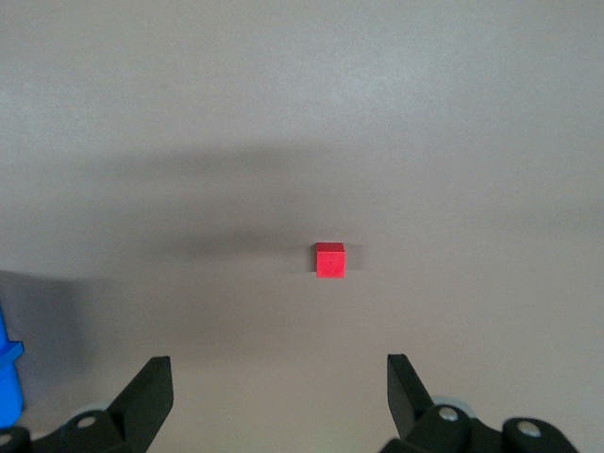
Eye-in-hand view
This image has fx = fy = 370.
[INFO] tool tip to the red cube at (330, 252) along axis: 29cm
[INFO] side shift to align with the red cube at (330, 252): 5cm right
